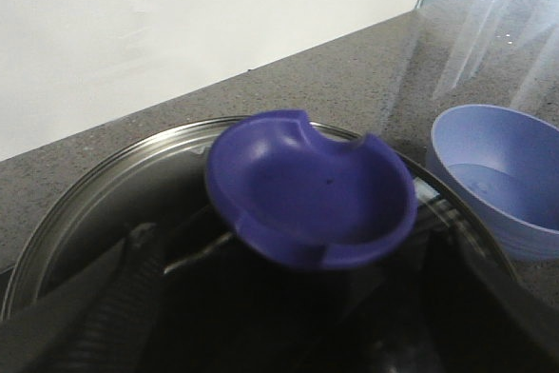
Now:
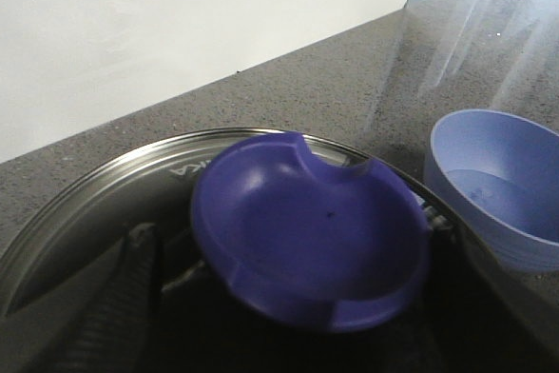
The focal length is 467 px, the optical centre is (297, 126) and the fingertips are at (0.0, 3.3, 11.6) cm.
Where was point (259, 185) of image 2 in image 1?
[265, 155]
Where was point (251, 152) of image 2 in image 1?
[259, 126]
